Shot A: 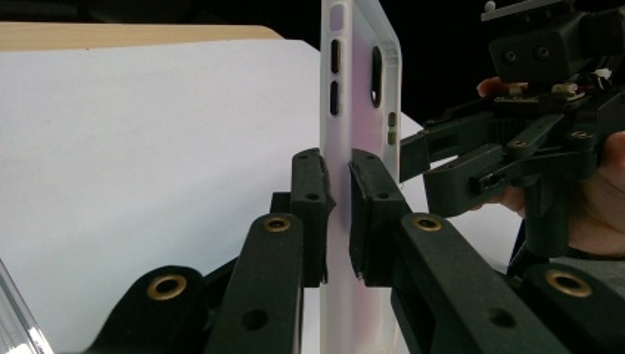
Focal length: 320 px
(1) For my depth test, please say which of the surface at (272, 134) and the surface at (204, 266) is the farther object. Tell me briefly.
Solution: The surface at (272, 134) is more distant.
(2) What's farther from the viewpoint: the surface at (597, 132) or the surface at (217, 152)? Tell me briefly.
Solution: The surface at (217, 152) lies farther out.
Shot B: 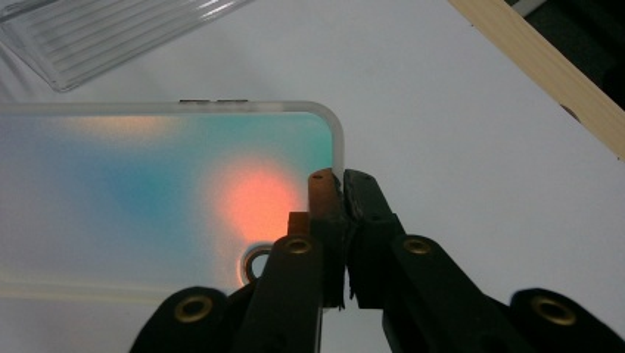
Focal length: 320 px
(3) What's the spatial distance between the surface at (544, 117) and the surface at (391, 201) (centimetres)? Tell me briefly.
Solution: Just about 19.6 centimetres.
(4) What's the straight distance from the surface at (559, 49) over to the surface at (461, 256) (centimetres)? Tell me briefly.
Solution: My estimate is 145.1 centimetres.
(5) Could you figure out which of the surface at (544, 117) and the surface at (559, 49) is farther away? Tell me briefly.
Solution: It would be the surface at (559, 49).
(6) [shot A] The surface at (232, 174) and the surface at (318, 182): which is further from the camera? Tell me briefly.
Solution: It's the surface at (232, 174).
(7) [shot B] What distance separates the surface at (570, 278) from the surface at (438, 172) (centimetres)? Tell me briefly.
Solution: Straight line: 14.4 centimetres.
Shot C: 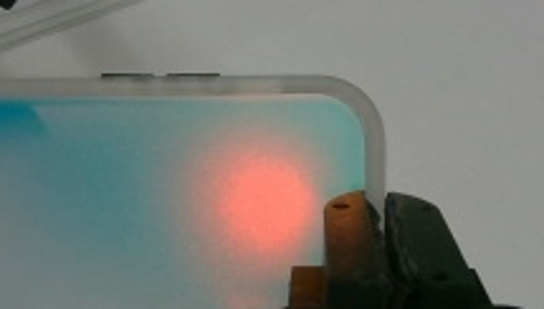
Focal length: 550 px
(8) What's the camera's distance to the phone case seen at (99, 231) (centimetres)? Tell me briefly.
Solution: Its depth is about 10.3 centimetres.
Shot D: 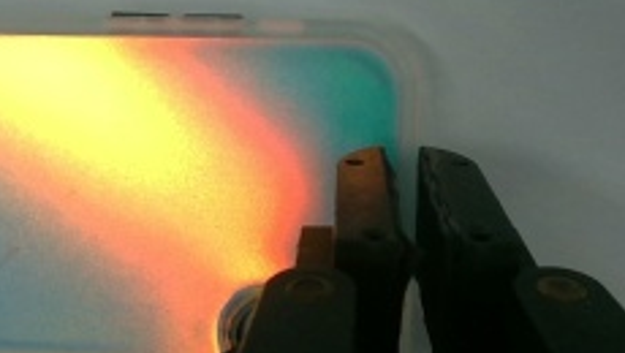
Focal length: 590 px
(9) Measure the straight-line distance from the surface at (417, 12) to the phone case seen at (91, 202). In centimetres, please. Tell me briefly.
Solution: I'd say 7.6 centimetres.
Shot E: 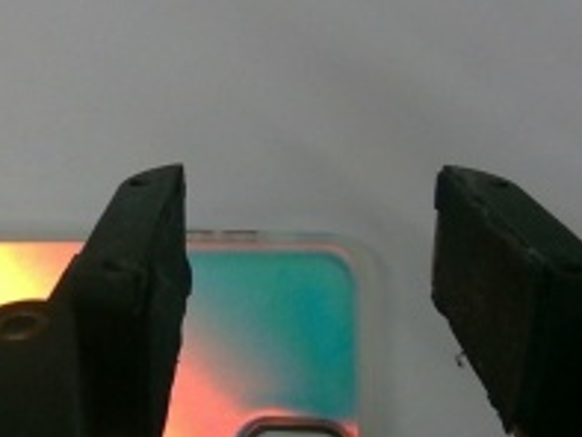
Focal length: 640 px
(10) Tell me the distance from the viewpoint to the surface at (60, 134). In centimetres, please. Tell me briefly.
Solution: Close to 20.2 centimetres.
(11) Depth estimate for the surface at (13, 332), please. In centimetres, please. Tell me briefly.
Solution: The surface at (13, 332) sits about 6.7 centimetres away.
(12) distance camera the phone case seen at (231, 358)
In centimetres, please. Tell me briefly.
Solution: Looks like 18.7 centimetres.
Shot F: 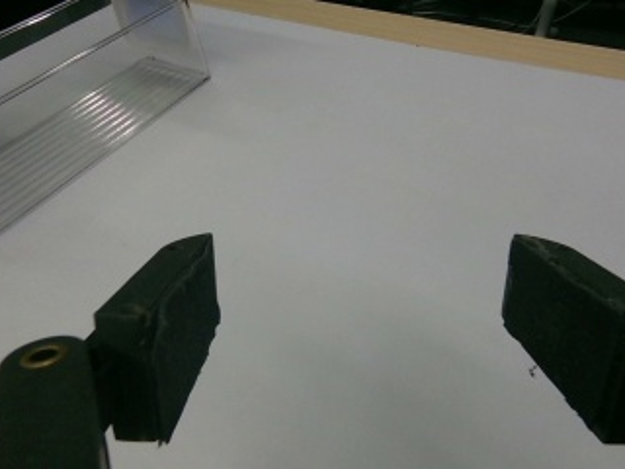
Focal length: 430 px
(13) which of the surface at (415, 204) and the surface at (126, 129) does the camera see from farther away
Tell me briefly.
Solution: The surface at (126, 129) is further away.
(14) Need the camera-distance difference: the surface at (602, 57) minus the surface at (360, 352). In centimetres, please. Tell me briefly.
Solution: The surface at (602, 57) is farther by 16.7 centimetres.
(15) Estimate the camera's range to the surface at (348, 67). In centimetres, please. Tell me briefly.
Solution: Roughly 37.9 centimetres.
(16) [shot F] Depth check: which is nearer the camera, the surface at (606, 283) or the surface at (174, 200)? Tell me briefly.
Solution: Closer: the surface at (606, 283)
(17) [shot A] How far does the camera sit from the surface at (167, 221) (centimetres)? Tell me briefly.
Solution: Roughly 24.4 centimetres from the viewpoint.
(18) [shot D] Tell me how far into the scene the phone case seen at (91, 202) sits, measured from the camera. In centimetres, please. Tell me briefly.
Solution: Maybe 12.5 centimetres.
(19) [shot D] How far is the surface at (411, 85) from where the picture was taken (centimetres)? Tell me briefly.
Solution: About 11.2 centimetres.
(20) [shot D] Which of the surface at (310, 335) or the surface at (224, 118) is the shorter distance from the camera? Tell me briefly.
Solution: The nearer one is the surface at (310, 335).
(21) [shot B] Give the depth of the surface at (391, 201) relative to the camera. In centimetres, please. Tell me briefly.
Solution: Looks like 26.8 centimetres.
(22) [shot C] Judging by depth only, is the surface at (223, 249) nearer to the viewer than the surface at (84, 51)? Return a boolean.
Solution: true
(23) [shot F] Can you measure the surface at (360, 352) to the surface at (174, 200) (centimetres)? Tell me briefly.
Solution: ~16.7 centimetres
